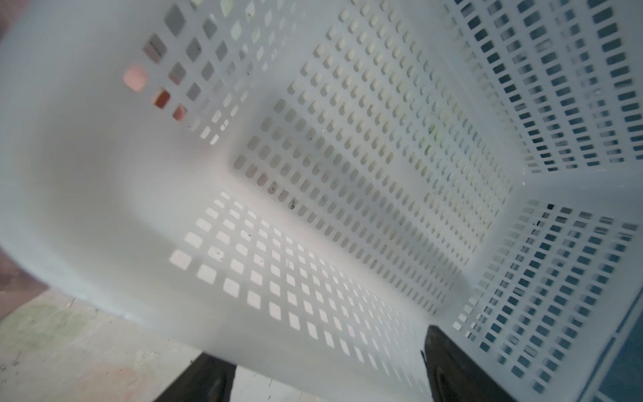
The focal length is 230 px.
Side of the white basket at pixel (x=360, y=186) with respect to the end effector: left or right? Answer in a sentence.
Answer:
The lateral correction needed for the white basket is to the right.
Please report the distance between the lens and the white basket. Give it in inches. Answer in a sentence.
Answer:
The range from the camera to the white basket is 7.9 inches.
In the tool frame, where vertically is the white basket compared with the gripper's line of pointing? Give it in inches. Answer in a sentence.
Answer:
The up/down move of the end effector in its own frame that lines it up with the white basket is 0.5 inches up.
